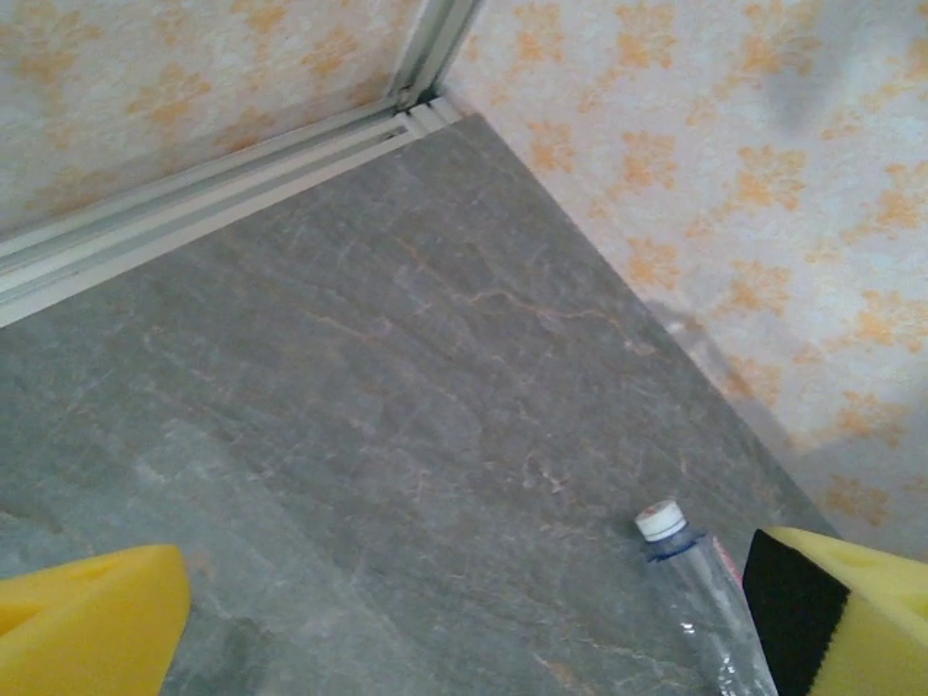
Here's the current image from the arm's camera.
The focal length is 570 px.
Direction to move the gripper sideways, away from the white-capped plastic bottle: left.
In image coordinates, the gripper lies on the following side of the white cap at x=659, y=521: left.
